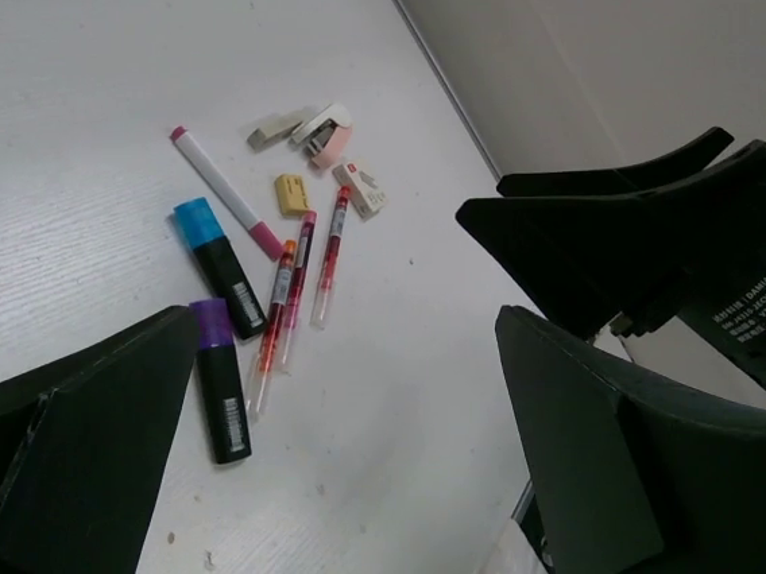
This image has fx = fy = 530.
Operator: Not the length, the width: how wide is the blue cap near (197, 222) (centimetres)?
Robot: about 2.4 cm
Operator: Guess how far the purple cap near (213, 314) is from the lens. In centimetres, please.
Robot: about 34.7 cm
Operator: If I'm looking through this camera, how far away is the blue cap near (197, 222) (centimetres)?
Robot: about 36.4 cm
